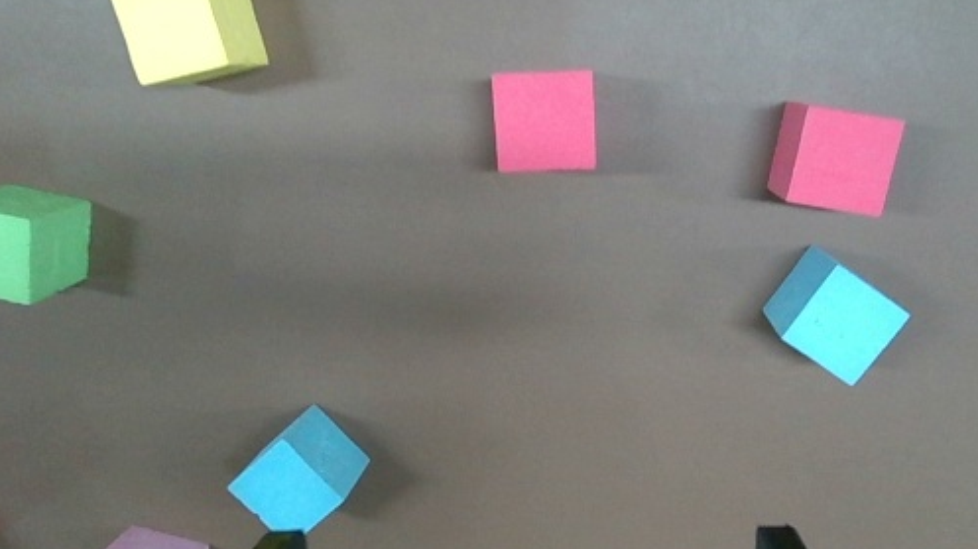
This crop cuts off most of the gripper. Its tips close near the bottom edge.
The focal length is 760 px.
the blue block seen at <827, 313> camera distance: 47.3 centimeters
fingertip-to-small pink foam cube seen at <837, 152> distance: 35.3 centimeters
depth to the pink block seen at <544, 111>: 45.6 centimeters
